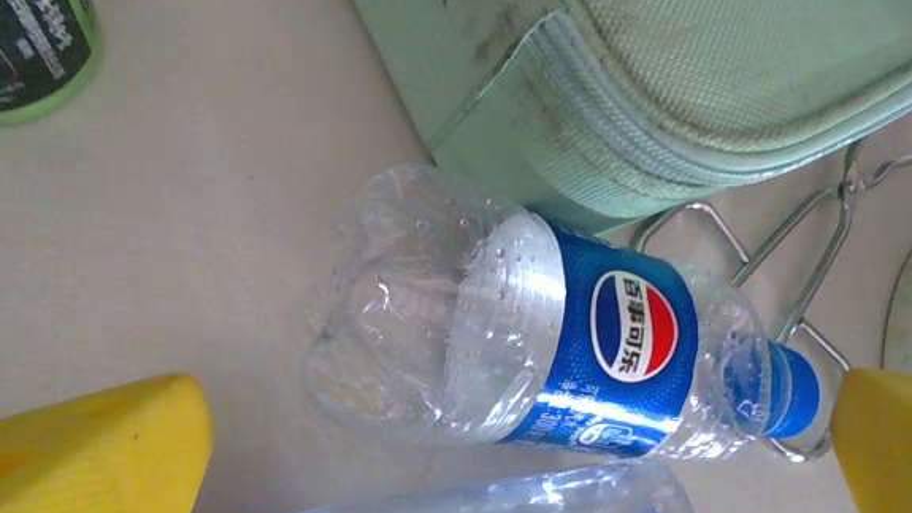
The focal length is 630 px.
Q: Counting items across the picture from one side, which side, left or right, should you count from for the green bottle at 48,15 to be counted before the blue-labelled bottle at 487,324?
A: left
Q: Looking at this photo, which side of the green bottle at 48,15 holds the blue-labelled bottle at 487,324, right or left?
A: right
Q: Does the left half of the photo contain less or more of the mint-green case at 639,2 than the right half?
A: less
